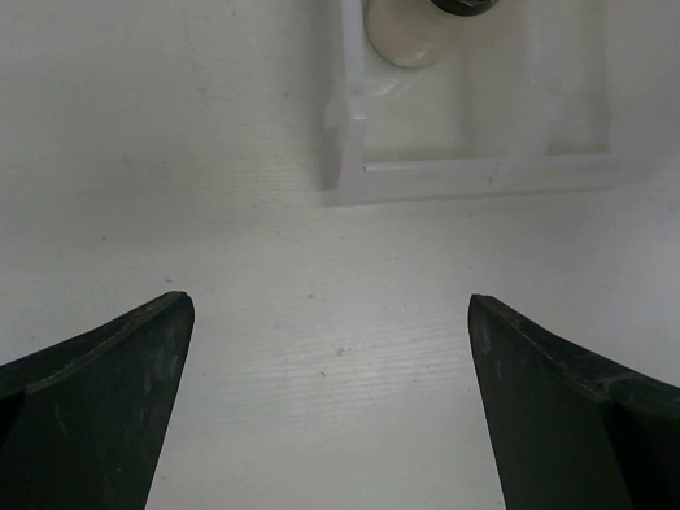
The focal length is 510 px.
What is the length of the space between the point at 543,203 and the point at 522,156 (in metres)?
0.080

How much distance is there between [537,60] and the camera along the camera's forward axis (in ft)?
0.975

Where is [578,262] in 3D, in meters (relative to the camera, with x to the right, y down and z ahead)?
(0.188, 0.006, 0.398)

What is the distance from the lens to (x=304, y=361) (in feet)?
1.164

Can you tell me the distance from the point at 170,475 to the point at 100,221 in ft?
0.568

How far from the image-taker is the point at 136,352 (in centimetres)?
11.5

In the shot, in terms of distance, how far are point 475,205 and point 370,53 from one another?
0.436 feet

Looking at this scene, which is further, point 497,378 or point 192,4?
point 192,4

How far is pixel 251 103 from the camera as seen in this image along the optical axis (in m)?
0.339

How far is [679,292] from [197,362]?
38.9 centimetres

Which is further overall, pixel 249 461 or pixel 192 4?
pixel 249 461

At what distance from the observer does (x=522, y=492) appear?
103mm

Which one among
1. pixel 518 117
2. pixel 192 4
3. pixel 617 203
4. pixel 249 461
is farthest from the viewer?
pixel 617 203

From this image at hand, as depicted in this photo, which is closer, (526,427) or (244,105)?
(526,427)

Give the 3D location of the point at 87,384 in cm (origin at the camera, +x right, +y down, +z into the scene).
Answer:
(-4.7, 2.4, 9.4)

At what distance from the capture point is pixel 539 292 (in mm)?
391

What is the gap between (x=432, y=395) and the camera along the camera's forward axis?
376 mm

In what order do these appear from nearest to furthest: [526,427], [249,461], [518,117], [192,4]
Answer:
1. [526,427]
2. [518,117]
3. [192,4]
4. [249,461]

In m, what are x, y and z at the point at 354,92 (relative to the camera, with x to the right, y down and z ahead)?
(0.008, -0.088, 0.275)

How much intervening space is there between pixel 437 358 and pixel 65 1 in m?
0.343

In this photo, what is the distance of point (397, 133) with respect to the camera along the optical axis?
14.17 inches

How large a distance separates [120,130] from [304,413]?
0.224 metres

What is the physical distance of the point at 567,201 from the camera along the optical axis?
0.394 meters
